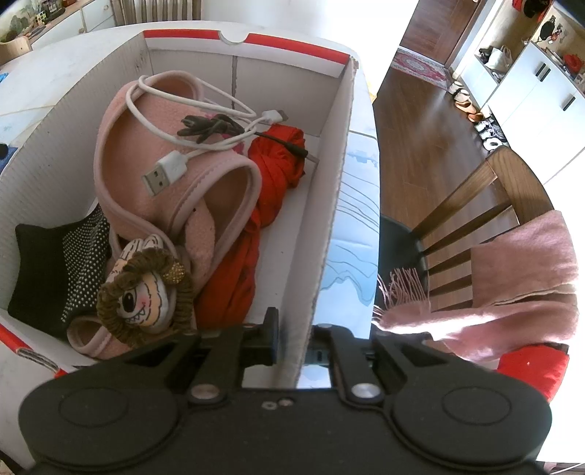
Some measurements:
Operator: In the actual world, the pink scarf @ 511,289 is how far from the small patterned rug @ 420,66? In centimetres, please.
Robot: 253.4 centimetres.
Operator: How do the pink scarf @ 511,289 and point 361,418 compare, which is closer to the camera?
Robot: Point 361,418.
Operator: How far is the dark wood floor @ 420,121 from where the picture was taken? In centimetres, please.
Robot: 151.9 centimetres.
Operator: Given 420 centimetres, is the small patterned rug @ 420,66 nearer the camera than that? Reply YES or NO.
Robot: YES.
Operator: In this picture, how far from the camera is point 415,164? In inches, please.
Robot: 52.1 inches.
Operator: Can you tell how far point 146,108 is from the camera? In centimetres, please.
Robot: 12.7 centimetres.
